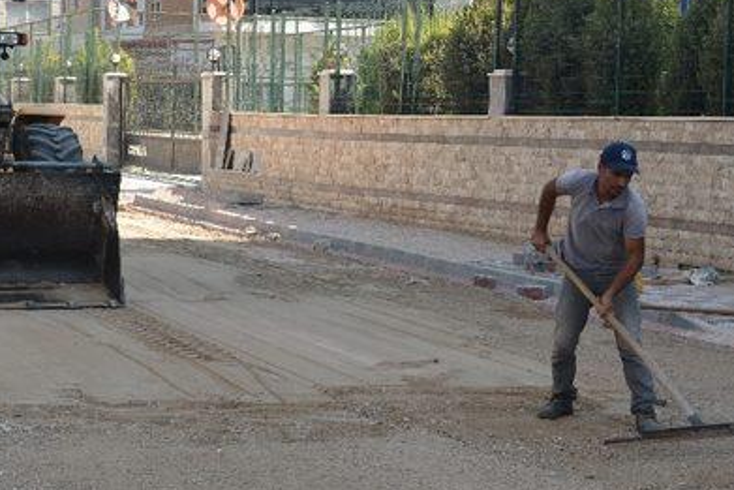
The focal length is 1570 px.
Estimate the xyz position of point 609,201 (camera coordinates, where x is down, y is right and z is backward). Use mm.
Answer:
(-236, 1318, -8627)

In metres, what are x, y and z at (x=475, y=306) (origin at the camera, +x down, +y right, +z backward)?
(0.54, 0.95, -13.80)

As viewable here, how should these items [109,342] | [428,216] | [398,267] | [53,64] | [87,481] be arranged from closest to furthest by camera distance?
[87,481] < [109,342] < [398,267] < [428,216] < [53,64]

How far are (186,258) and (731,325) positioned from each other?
21.8ft

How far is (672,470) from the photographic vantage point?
7.60m

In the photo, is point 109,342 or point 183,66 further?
point 183,66

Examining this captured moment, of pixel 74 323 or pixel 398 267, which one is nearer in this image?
pixel 74 323

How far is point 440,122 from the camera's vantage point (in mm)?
20864

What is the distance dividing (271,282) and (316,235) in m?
4.36

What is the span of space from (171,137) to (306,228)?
12.2 meters

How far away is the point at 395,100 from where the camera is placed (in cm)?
2310

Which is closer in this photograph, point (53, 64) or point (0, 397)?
point (0, 397)

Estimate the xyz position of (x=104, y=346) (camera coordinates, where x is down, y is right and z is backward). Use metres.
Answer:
(0.68, -1.77, -10.57)

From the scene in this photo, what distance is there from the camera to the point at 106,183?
12721 mm

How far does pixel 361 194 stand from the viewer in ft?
74.7

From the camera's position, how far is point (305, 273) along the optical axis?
52.6 ft

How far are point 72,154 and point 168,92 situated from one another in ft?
60.0

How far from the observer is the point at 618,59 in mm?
17707

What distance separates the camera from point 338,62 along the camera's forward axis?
81.1 feet

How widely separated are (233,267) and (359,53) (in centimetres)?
862

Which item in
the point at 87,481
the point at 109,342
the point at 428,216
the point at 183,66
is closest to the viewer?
the point at 87,481

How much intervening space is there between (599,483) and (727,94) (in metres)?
9.81

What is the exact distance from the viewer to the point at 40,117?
1480 centimetres
